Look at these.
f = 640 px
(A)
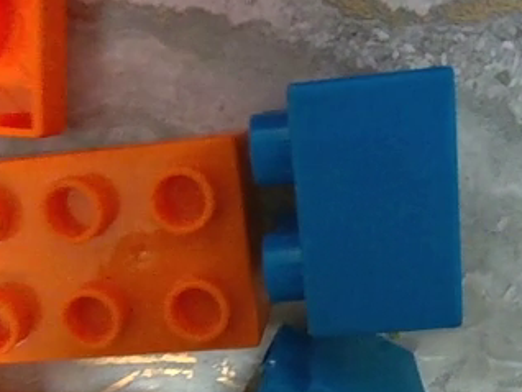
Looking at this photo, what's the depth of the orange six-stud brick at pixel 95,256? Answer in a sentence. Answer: The orange six-stud brick at pixel 95,256 has a depth from the camera of 9.4 centimeters.
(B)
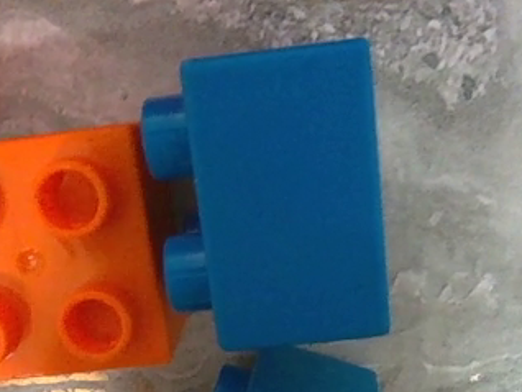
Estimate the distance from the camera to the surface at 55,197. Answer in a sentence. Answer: The depth of the surface at 55,197 is 8.0 centimeters.
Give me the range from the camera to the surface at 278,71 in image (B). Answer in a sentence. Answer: The distance from the camera to the surface at 278,71 in image (B) is 6.5 centimeters.
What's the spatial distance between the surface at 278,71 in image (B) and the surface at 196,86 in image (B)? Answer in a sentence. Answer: As the crow flies, the surface at 278,71 in image (B) to the surface at 196,86 in image (B) is 0.8 centimeters.
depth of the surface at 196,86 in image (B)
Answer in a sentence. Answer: The camera sees the surface at 196,86 in image (B) at a depth of 6.5 centimeters.
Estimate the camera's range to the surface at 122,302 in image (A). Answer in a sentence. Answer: The depth of the surface at 122,302 in image (A) is 9.3 centimeters.
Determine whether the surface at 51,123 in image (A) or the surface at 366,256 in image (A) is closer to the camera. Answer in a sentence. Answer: For the surface at 51,123 in image (A) versus the surface at 366,256 in image (A), closer to the camera is the surface at 366,256 in image (A).
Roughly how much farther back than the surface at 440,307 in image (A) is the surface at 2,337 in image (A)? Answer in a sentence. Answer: The distance from the camera to the surface at 2,337 in image (A) exceeds that to the surface at 440,307 in image (A) by 2.1 centimeters.
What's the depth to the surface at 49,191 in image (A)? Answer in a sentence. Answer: The camera's distance to the surface at 49,191 in image (A) comes out to 9.2 centimeters.
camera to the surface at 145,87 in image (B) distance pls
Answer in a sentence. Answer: Relative to the camera, the surface at 145,87 in image (B) sits at a depth of 9.7 centimeters.
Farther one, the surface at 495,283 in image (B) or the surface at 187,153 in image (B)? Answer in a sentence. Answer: Between the surface at 495,283 in image (B) and the surface at 187,153 in image (B), the object deeper in the scene is the surface at 495,283 in image (B).
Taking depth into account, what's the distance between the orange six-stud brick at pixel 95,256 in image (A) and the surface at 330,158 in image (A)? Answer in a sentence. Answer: The 3D distance between the orange six-stud brick at pixel 95,256 in image (A) and the surface at 330,158 in image (A) comes to 4.0 centimeters.
